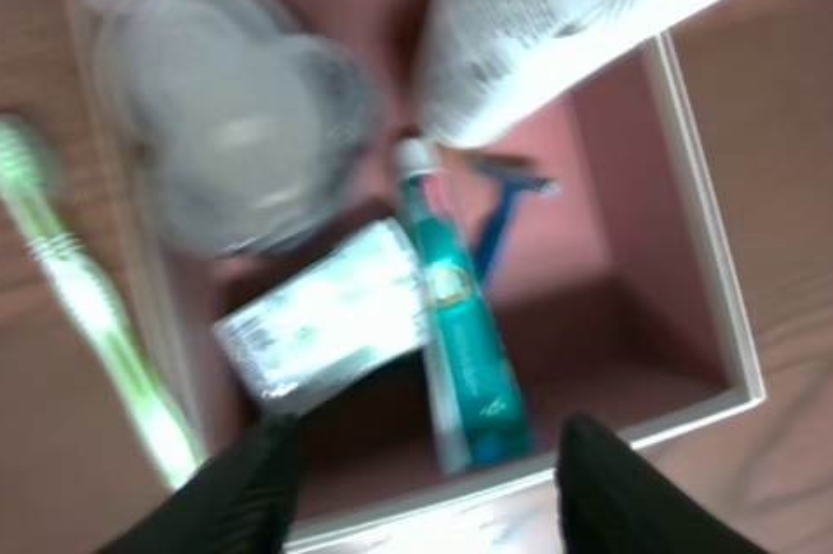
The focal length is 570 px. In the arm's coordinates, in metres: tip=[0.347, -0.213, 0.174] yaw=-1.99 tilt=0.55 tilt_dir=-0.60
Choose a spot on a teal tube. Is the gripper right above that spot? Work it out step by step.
Teal tube: pixel (460, 328)
Going straight down, the gripper lands at: (372, 348)
Offset right in the picture ≈ 0.034 m
Offset up in the picture ≈ 0.011 m
Picture right, in the arm's axes = (cos(yaw), sin(yaw)) = (cos(-1.99), sin(-1.99)) = (-0.407, -0.913)
Picture up, in the arm's axes = (-sin(yaw), cos(yaw)) = (0.913, -0.407)
Move = offset right × picture right + offset up × picture up = 0.034 × (-0.407, -0.913) + 0.011 × (0.913, -0.407) = (-0.004, -0.036) m
Target = tip + move = (0.347, -0.213) + (-0.004, -0.036) = (0.343, -0.249) m
Distance to move = √((-0.004)² + (-0.036)²) = 0.036 m
Lined up (within 0.02 m)? 0.036 ≥ 0.02, so no
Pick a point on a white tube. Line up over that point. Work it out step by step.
White tube: pixel (584, 14)
Going straight down, the gripper lands at: (372, 348)
Offset right in the picture ≈ 0.039 m
Offset up in the picture ≈ 0.085 m
Picture right, in the arm's axes = (cos(yaw), sin(yaw)) = (cos(-1.99), sin(-1.99)) = (-0.407, -0.913)
Picture up, in the arm's axes = (-sin(yaw), cos(yaw)) = (0.913, -0.407)
Move = offset right × picture right + offset up × picture up = 0.039 × (-0.407, -0.913) + 0.085 × (0.913, -0.407) = (0.062, -0.070) m
Target = tip + move = (0.347, -0.213) + (0.062, -0.070) = (0.409, -0.283) m
Distance to move = √(0.062² + (-0.070)²) = 0.094 m
Lined up before moving (within 0.02 m)? 0.094 ≥ 0.02, so no
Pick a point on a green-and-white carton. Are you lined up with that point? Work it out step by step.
Green-and-white carton: pixel (326, 331)
Going straight down, the gripper lands at: (372, 348)
Offset right in the picture ≈ -0.020 m
Offset up in the picture ≈ 0.008 m
Picture right, in the arm's axes = (cos(yaw), sin(yaw)) = (cos(-1.99), sin(-1.99)) = (-0.407, -0.913)
Picture up, in the arm's axes = (-sin(yaw), cos(yaw)) = (0.913, -0.407)
Move = offset right × picture right + offset up × picture up = -0.020 × (-0.407, -0.913) + 0.008 × (0.913, -0.407) = (0.015, 0.015) m
Target = tip + move = (0.347, -0.213) + (0.015, 0.015) = (0.362, -0.198) m
Distance to move = √(0.015² + 0.015²) = 0.021 m
Lined up (within 0.02 m)? 0.021 ≥ 0.02, so no
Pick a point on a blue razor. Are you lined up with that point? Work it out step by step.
Blue razor: pixel (501, 213)
Going straight down, the gripper lands at: (372, 348)
Offset right in the picture ≈ 0.063 m
Offset up in the picture ≈ 0.064 m
Picture right, in the arm's axes = (cos(yaw), sin(yaw)) = (cos(-1.99), sin(-1.99)) = (-0.407, -0.913)
Picture up, in the arm's axes = (-sin(yaw), cos(yaw)) = (0.913, -0.407)
Move = offset right × picture right + offset up × picture up = 0.063 × (-0.407, -0.913) + 0.064 × (0.913, -0.407) = (0.033, -0.084) m
Target = tip + move = (0.347, -0.213) + (0.033, -0.084) = (0.380, -0.297) m
Distance to move = √(0.033² + (-0.084)²) = 0.090 m
Lined up (within 0.02 m)? 0.090 ≥ 0.02, so no
